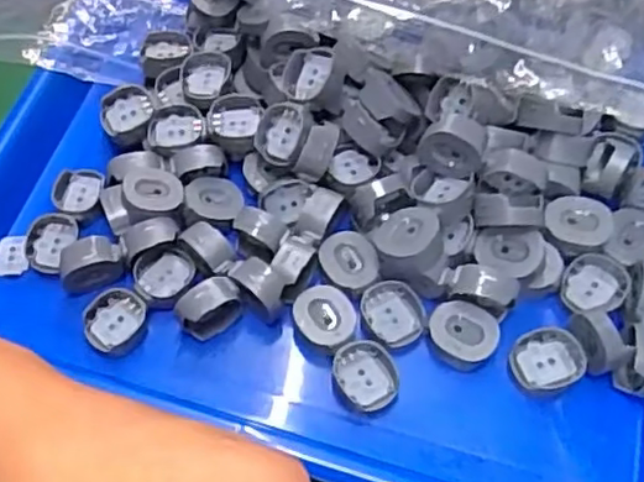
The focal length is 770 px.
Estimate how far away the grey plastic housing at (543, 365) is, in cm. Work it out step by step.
Endpoints: (509, 361), (587, 361)
Physical span ≈ 3.2 cm
Span in the image = 587 - 509 = 78 px
Depth = focal length * physical span / span in the image = 770 * 3.2 / 78 = 31.6 cm
